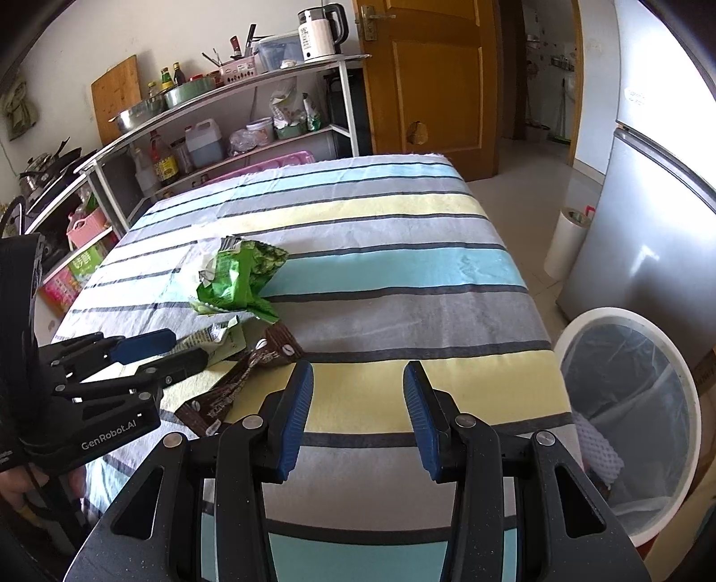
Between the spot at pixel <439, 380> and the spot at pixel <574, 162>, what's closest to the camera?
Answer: the spot at pixel <439, 380>
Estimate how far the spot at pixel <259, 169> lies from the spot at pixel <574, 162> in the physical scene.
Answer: 97.6 inches
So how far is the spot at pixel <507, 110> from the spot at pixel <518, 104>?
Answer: 6.8 inches
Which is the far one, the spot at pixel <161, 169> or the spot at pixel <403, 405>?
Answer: the spot at pixel <161, 169>
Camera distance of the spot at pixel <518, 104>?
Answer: 73.4 inches
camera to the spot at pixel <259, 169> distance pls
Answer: 40.2 inches
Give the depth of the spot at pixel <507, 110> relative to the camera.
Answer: 75.0 inches
